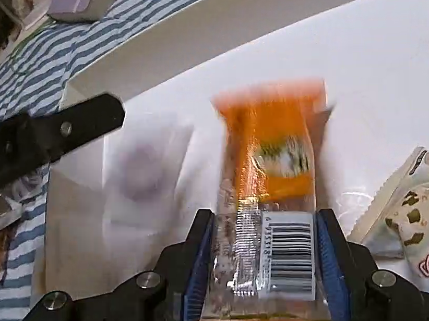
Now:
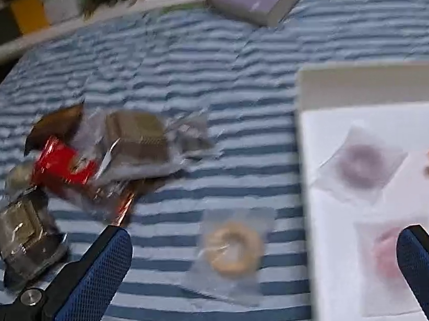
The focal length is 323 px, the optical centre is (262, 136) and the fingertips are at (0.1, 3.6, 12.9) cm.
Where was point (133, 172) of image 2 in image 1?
out of view
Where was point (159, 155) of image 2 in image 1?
[2, 207]
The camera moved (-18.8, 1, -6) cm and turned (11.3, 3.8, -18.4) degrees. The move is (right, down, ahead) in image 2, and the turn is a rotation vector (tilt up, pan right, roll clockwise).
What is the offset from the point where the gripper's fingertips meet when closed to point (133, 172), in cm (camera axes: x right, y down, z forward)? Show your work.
In image 1: out of view, so can't triangulate
Depth by eye ≈ 24.0 cm
Right of the camera ≈ -10.2 cm
Down from the camera ≈ 2.9 cm
From the fingertips = (right, down, depth) − fingertips = (-10.2, 2.9, 24.0) − (0.1, 3.6, 12.9) = (-10.3, -0.7, 11.1) cm
Between the fingers? no
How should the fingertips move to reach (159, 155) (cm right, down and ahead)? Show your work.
In image 1: (2, 207)
Lens distortion: too large to triangulate
Depth by eye ≈ 25.2 cm
Right of the camera ≈ -8.4 cm
Down from the camera ≈ 1.6 cm
From the fingertips = (right, down, depth) − fingertips = (-8.4, 1.6, 25.2) − (0.1, 3.6, 12.9) = (-8.5, -2.0, 12.3) cm
Between the fingers? no
